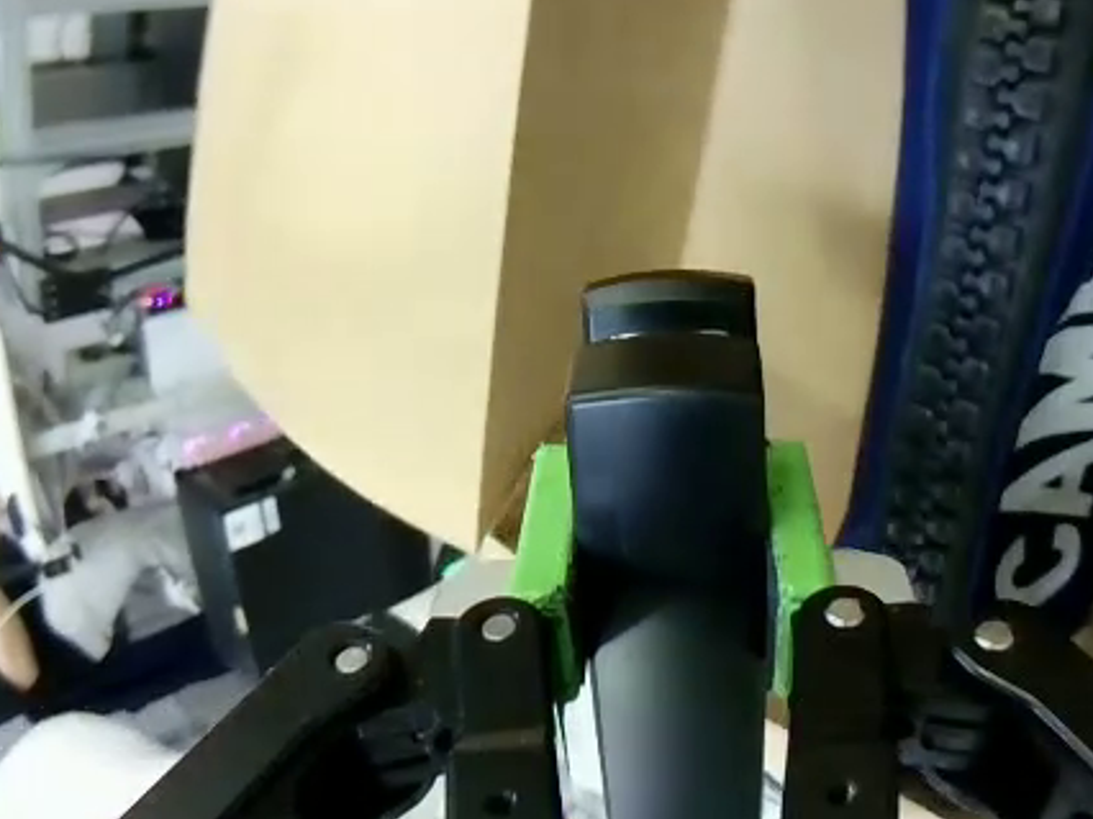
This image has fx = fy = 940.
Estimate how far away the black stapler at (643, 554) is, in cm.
12.9
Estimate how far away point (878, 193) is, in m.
0.26
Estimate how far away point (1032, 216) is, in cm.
15.1
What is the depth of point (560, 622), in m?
0.11
